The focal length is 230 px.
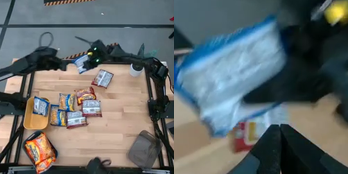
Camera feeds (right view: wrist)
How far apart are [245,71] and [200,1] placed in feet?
5.724

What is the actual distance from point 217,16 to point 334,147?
1.531 metres

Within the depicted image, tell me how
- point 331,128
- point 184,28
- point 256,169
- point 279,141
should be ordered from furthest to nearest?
point 184,28 → point 331,128 → point 279,141 → point 256,169

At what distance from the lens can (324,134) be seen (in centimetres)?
55.1

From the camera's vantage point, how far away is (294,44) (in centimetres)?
23.2

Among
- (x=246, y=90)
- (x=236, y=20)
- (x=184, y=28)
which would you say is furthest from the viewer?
(x=236, y=20)

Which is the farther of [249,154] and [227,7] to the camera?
[227,7]

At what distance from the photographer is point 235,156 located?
388 mm

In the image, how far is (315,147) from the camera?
0.079 metres

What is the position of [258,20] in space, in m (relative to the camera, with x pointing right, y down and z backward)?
(-0.021, -0.618, -2.109)

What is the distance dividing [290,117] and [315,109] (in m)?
0.101

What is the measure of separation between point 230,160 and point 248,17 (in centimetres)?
181.7

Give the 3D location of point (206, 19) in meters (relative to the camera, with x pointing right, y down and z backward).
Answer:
(-0.415, -0.513, -1.723)

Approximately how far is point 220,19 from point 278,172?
186.6cm

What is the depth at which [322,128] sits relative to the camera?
22.00 inches

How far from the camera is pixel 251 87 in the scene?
0.230m

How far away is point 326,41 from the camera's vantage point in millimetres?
222

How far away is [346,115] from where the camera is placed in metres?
0.194

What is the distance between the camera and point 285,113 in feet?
1.487

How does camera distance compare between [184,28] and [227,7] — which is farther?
[227,7]

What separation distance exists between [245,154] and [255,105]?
0.629 ft

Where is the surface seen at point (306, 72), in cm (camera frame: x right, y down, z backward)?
(4.4, -1.4, -22.4)
